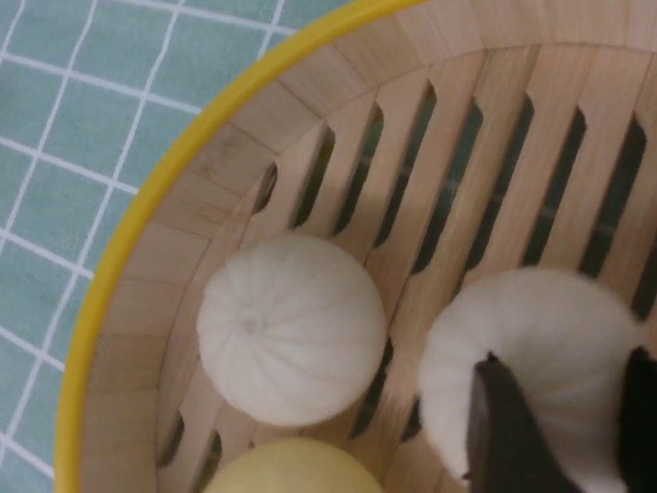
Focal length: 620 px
Depth estimate for the spot at pixel <487, 52>, please. The spot at pixel <487, 52> sits about 6.8 inches away.
Depth estimate for the spot at pixel <182, 51>, please. The spot at pixel <182, 51> sits about 10.4 inches away.
Depth estimate for the spot at pixel <205, 129>, please. The spot at pixel <205, 129> sits about 6.6 inches away.
Depth estimate for the spot at pixel <632, 361>, please. The spot at pixel <632, 361> sits about 4.3 inches away.
Depth estimate for the spot at pixel <448, 41>, please. The spot at pixel <448, 41> sits about 6.6 inches away.
Depth estimate for the spot at pixel <1, 246>, please. The spot at pixel <1, 246> sits about 11.3 inches away.
Range to the spot at pixel <89, 301>? The camera is 6.7 inches from the spot at pixel <89, 301>.
